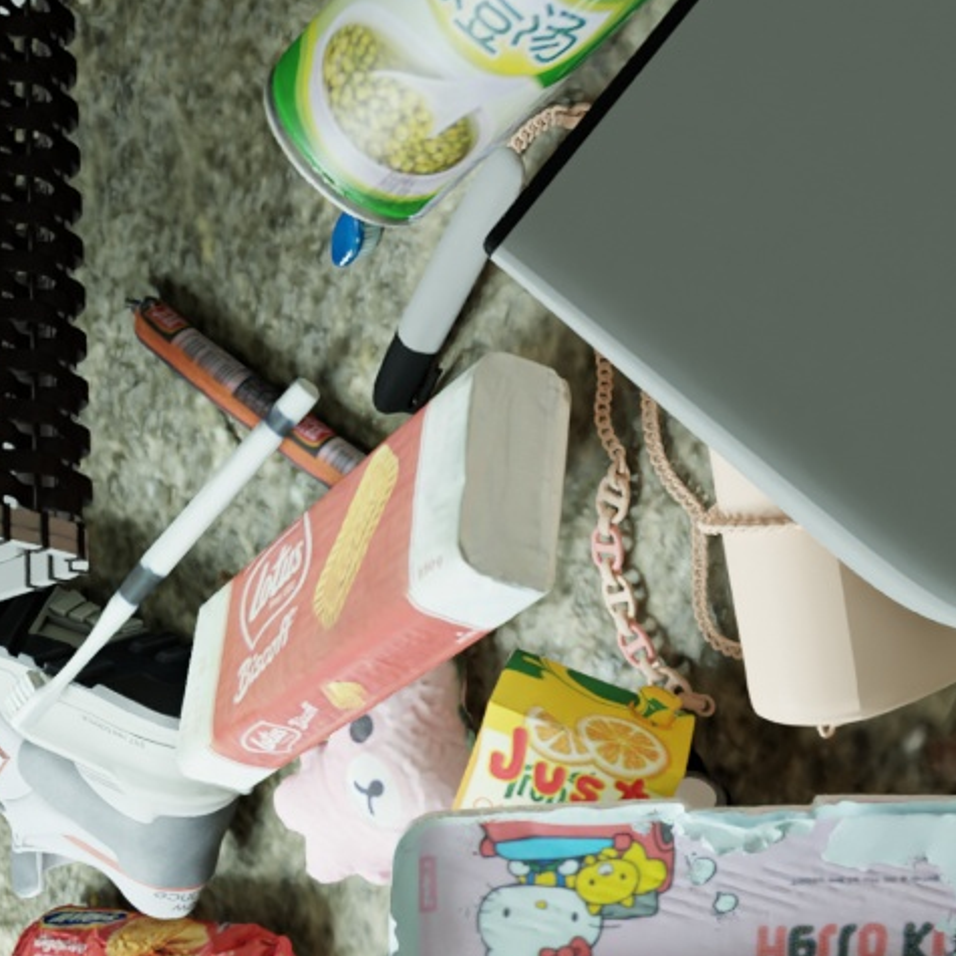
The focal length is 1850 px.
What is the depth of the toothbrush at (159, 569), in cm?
69.7
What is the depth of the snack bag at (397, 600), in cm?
62.3
